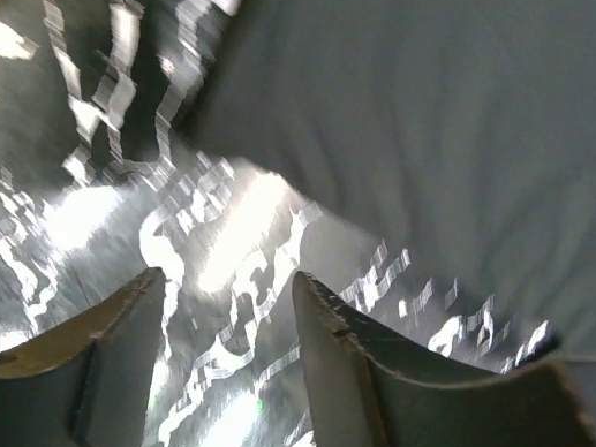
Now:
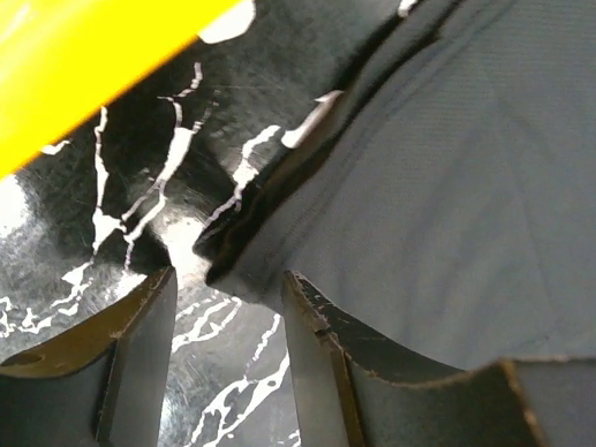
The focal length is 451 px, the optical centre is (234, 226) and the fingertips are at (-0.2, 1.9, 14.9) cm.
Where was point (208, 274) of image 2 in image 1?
[187, 143]
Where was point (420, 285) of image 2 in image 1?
[406, 133]
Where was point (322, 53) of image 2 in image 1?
out of view
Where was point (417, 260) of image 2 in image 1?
[394, 104]
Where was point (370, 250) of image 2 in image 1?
[340, 100]
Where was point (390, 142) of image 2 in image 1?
out of view
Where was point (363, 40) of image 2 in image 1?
out of view
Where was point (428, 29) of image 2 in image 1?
out of view
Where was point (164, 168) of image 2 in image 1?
[113, 46]
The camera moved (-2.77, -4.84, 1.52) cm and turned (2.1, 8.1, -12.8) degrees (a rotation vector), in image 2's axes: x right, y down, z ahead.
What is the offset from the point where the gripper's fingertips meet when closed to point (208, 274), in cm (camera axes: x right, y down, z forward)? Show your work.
Match in image 1: (187, 143)
Lens distortion: small
Corrected for the turn = (187, 143) rotated by (-2.1, -8.1, 12.8) degrees = (140, 143)
Disparity in y = 143 - 274 = -131 px
Pixels from centre = 143 - 226 = -83 px
Depth = (focal length * move down - pixels from centre * move ahead) / disparity = (451 * (-4.84) - (-83) * 1.52) / (-131) = (-2182.84 - (-126.16)) / (-131) = -2056.68 / (-131) = 15.7 cm
Right of the camera = (x - centre x) * depth / focal length = (208 - 234) * 15.7 / 451 = -0.9 cm
Down from the camera = (y - centre y) * depth / focal length = (274 - 226) * 15.7 / 451 = 1.7 cm
From the fingertips = (right, down, depth) - fingertips = (-0.9, 1.7, 15.7) - (-0.2, 1.9, 14.9) = (-0.7, -0.2, 0.8) cm
Between the fingers? maybe
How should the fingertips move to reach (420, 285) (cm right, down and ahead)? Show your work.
Match in image 1: (406, 133)
Lens distortion: small
Corrected for the turn = (406, 133) rotated by (-2.1, -8.1, 12.8) degrees = (349, 185)
Disparity in y = 185 - 285 = -100 px
Pixels from centre = 185 - 226 = -41 px
Depth = (focal length * move down - pixels from centre * move ahead) / disparity = (451 * (-4.84) - (-41) * 1.52) / (-100) = (-2182.84 - (-62.32)) / (-100) = -2120.52 / (-100) = 21.2 cm
Right of the camera = (x - centre x) * depth / focal length = (420 - 234) * 21.2 / 451 = 8.7 cm
Down from the camera = (y - centre y) * depth / focal length = (285 - 226) * 21.2 / 451 = 2.8 cm
From the fingertips = (right, down, depth) - fingertips = (8.7, 2.8, 21.2) - (-0.2, 1.9, 14.9) = (8.9, 0.9, 6.3) cm
Between the fingers? no
